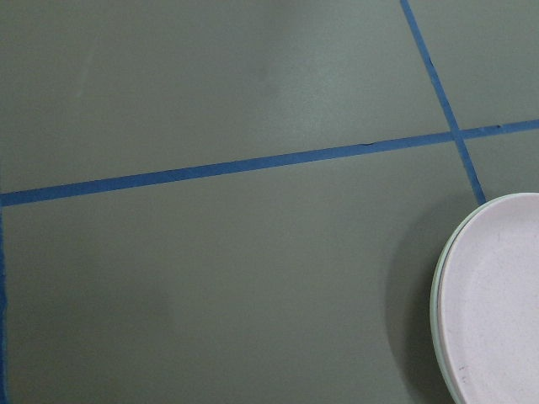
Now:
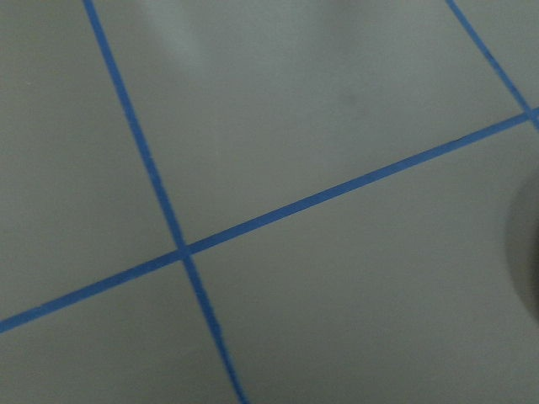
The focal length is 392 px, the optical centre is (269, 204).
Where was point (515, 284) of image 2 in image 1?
[390, 322]
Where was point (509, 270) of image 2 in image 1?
[387, 304]
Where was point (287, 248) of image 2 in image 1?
[126, 224]
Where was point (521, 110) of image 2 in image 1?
[448, 128]
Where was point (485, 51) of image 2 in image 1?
[425, 57]
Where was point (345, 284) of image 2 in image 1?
[186, 282]
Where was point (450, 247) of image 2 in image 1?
[326, 264]
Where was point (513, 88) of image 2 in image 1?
[445, 103]
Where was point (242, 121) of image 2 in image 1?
[119, 65]
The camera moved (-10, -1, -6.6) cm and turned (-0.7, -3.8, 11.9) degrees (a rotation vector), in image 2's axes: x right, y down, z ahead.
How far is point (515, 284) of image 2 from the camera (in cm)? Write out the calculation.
Same point in image 1: (390, 322)
Lens distortion: small
Corrected for the turn = (390, 322) rotated by (0.7, 3.8, -11.9) degrees = (440, 289)
Disparity in x = 440 - 515 = -75 px
Pixels from centre = 440 - 269 = 171 px
Depth = (focal length * move right - pixels from centre * move ahead) / disparity = (392 * (-10) - 171 * (-6.6)) / (-75) = (-3920 - (-1128.6)) / (-75) = -2791.4 / (-75) = 37.2 cm
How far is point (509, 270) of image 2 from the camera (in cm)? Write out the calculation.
Same point in image 1: (387, 304)
Lens distortion: small
Corrected for the turn = (387, 304) rotated by (0.7, 3.8, -11.9) degrees = (434, 272)
Disparity in x = 434 - 509 = -75 px
Pixels from centre = 434 - 269 = 165 px
Depth = (focal length * move right - pixels from centre * move ahead) / disparity = (392 * (-10) - 165 * (-6.6)) / (-75) = (-3920 - (-1089)) / (-75) = -2831 / (-75) = 37.7 cm
